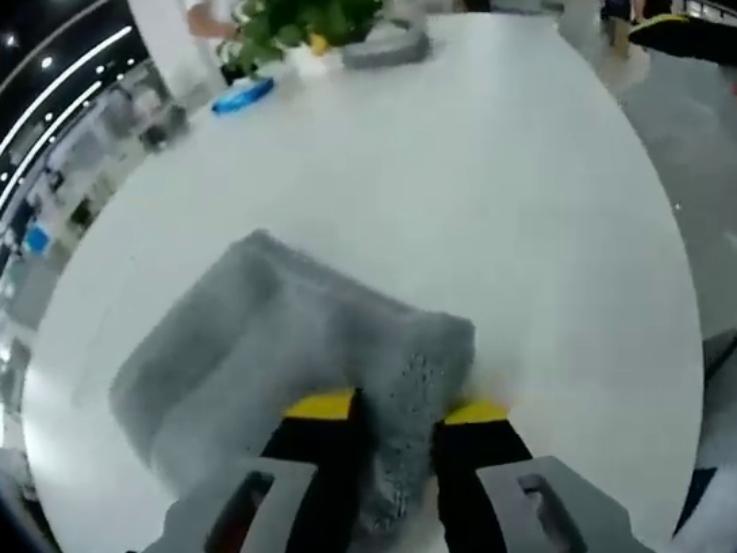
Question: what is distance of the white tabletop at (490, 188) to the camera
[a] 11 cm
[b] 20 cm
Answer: [b]

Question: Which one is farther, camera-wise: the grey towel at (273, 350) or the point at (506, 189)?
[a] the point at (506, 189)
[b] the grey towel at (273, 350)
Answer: [a]

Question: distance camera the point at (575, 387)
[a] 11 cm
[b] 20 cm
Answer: [a]

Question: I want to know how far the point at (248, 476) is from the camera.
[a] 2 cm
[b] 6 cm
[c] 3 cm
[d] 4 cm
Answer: [b]

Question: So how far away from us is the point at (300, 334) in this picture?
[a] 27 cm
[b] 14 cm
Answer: [b]

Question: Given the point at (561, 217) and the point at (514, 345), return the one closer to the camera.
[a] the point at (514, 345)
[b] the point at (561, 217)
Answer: [a]

